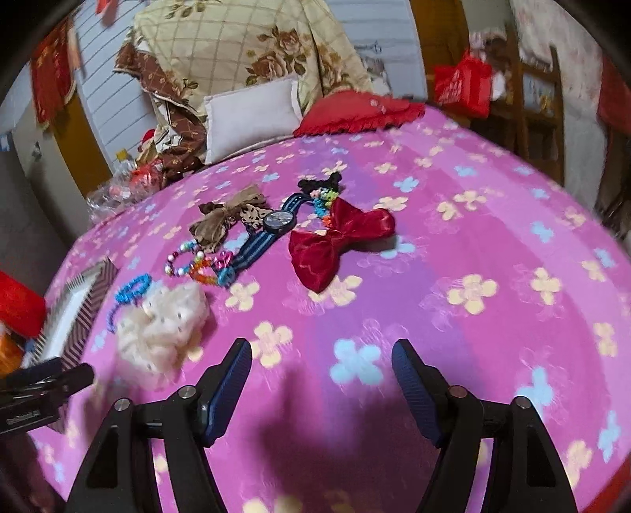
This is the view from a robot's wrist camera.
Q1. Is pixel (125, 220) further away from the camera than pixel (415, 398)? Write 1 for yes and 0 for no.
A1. 1

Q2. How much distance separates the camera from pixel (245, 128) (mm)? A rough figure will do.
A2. around 760 mm

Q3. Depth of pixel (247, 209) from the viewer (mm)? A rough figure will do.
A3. around 325 mm

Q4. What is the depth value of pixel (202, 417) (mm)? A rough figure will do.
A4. around 63 mm

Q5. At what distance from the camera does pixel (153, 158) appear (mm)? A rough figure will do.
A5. around 823 mm

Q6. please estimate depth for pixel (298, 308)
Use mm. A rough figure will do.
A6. around 203 mm

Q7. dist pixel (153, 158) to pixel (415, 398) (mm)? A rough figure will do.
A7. around 1242 mm

